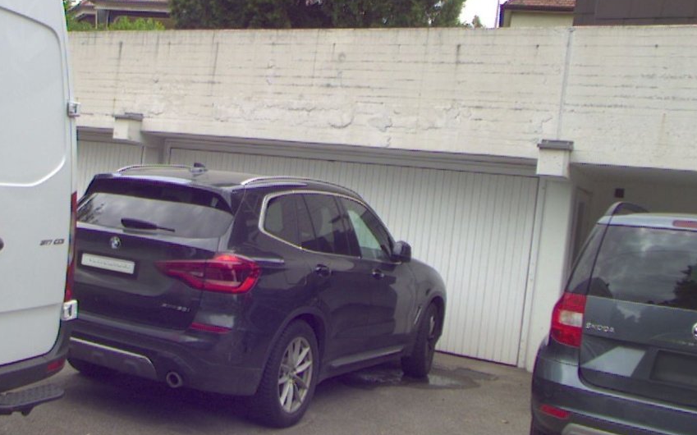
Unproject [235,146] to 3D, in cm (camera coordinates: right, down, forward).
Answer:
(-152, -91, 1071)

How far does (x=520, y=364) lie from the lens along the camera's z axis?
9242 millimetres

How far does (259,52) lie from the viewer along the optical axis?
9.94m

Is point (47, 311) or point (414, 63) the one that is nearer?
point (47, 311)

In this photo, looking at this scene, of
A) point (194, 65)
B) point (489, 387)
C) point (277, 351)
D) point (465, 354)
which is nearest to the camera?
point (277, 351)

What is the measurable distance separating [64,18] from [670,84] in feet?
20.2

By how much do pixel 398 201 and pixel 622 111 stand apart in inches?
104

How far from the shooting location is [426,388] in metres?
7.54

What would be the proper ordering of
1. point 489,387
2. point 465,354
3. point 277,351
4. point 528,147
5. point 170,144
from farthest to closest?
point 170,144 > point 465,354 > point 528,147 > point 489,387 > point 277,351

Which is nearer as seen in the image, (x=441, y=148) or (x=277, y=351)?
(x=277, y=351)

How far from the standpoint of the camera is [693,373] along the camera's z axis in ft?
14.8

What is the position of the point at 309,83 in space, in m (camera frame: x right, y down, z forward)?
(-0.47, -1.52, 9.64)

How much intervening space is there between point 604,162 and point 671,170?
59 centimetres

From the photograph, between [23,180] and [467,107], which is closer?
[23,180]

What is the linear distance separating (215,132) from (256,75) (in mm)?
875

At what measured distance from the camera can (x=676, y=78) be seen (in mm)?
8225

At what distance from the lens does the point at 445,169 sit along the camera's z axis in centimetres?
965

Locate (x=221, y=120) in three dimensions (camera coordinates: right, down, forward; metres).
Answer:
(-1.61, -1.18, 10.12)

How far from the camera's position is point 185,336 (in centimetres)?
479

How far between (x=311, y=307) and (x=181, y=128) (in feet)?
18.1

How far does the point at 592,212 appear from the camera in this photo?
10644 mm

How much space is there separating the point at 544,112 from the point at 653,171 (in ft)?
3.80

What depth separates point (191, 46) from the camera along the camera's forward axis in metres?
10.3
